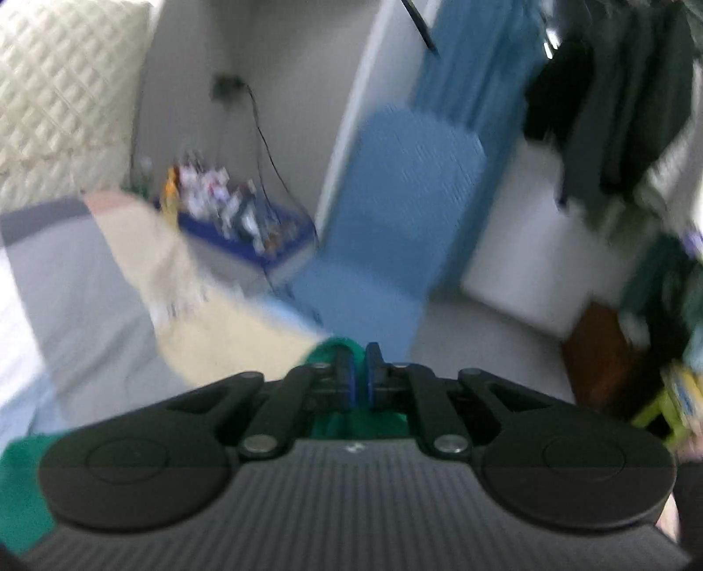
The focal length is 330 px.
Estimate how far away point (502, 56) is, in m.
1.34
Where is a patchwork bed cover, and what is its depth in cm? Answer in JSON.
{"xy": [113, 324], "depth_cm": 31.5}
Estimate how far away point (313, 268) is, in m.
1.01
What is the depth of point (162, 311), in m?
0.38
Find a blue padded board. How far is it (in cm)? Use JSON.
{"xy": [413, 175], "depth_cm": 96.4}
